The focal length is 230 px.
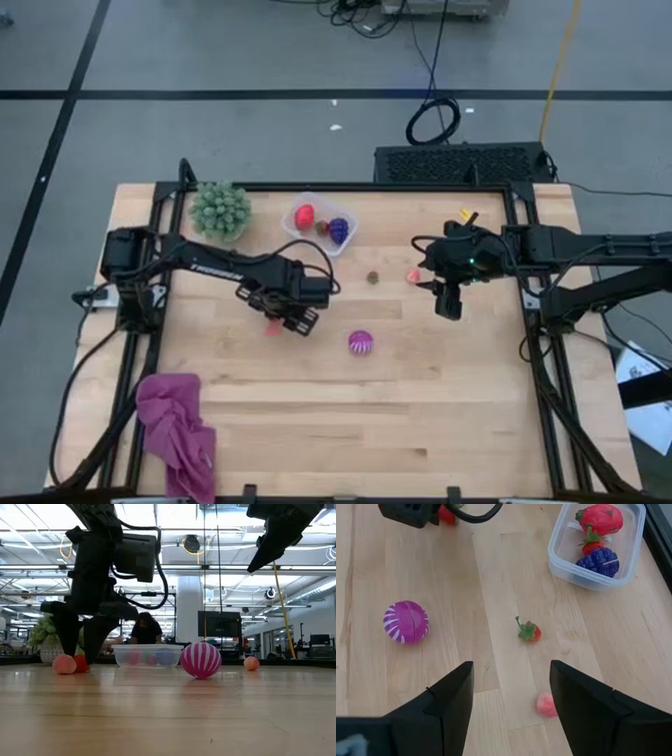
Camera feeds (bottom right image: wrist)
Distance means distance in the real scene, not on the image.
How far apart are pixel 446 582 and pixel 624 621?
271 millimetres

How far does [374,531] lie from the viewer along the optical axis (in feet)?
1.160

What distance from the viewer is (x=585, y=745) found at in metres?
0.075

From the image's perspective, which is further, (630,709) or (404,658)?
(404,658)

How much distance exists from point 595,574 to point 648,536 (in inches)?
6.93

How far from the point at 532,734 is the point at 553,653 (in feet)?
0.353

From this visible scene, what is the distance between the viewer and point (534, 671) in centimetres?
30.4

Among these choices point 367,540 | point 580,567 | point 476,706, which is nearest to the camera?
point 476,706

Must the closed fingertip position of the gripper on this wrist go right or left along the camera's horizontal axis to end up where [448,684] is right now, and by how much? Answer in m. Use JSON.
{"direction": "left", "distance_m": 0.023}

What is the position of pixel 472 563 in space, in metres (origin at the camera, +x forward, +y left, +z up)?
(0.353, 0.050, 0.104)

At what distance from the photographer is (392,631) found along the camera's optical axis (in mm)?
261

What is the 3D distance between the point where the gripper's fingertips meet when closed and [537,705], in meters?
0.191

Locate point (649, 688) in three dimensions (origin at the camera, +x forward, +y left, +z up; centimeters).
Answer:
(31.5, -19.5, -7.9)

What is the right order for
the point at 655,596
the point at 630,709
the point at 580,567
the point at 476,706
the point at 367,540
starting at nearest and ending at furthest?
1. the point at 630,709
2. the point at 476,706
3. the point at 580,567
4. the point at 367,540
5. the point at 655,596

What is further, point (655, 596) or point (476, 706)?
point (655, 596)

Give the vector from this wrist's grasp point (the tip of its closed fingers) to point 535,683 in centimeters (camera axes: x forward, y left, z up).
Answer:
(18.9, -3.7, -5.0)

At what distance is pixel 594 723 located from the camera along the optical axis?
69 mm

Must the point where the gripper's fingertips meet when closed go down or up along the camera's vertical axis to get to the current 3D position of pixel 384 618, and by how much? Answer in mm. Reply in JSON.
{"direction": "up", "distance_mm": 33}

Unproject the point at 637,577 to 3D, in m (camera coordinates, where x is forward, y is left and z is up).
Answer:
(0.379, -0.216, 0.085)

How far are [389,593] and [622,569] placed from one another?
1.119 feet

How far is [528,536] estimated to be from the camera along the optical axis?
0.385m

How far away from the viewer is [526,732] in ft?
0.904

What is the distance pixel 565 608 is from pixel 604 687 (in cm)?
27.7

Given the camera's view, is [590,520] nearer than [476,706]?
No

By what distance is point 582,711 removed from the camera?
2.99 inches

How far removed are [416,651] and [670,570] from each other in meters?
0.407

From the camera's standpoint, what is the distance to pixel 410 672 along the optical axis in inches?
11.13
